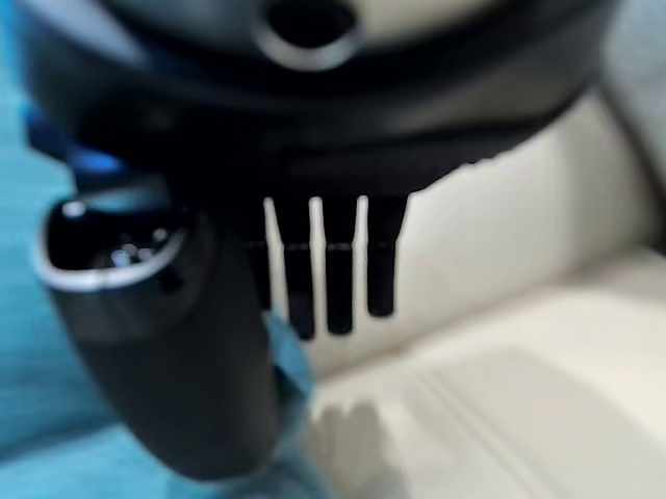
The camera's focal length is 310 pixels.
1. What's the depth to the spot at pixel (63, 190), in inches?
about 3.9 inches
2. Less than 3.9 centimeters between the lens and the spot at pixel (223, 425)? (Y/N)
N
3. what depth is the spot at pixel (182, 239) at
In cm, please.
about 5.2 centimeters
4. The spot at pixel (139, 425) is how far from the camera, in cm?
about 6.3 centimeters
